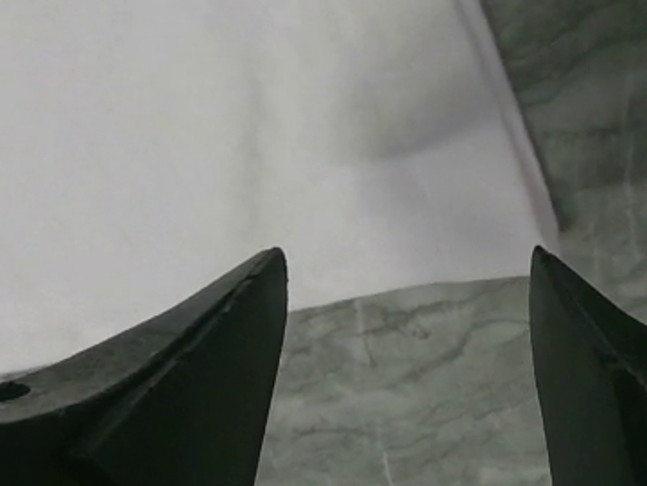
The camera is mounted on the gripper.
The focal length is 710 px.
Is the white cloth at column 167, row 33 less than 3.1 centimeters from the gripper's fingertips?
[A] Yes
[B] No
=> B
